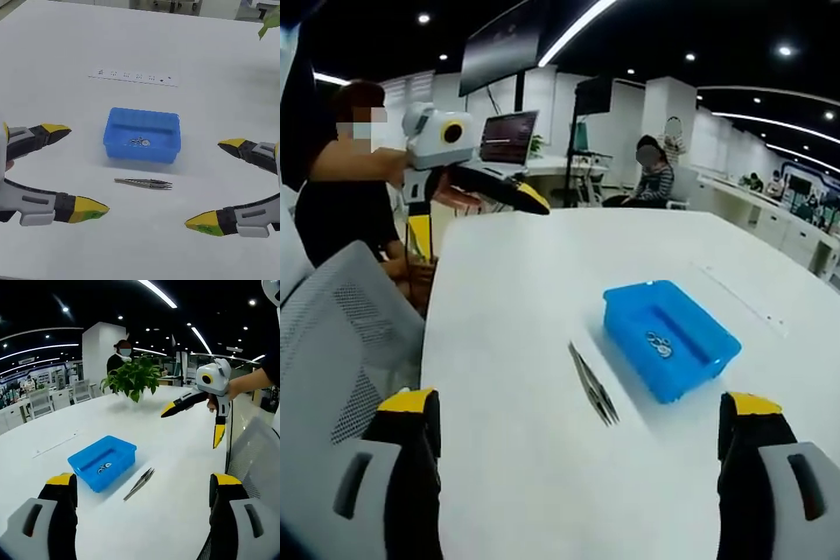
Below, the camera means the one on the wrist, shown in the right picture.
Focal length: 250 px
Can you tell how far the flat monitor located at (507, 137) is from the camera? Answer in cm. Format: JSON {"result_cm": 86.1}
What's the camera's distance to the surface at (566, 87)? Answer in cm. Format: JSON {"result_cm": 360.3}
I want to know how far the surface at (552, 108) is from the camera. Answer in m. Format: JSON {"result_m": 3.795}
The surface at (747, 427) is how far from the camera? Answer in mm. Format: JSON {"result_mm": 59}
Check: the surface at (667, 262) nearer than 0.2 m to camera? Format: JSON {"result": false}
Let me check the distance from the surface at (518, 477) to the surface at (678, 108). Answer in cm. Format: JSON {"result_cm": 481.3}
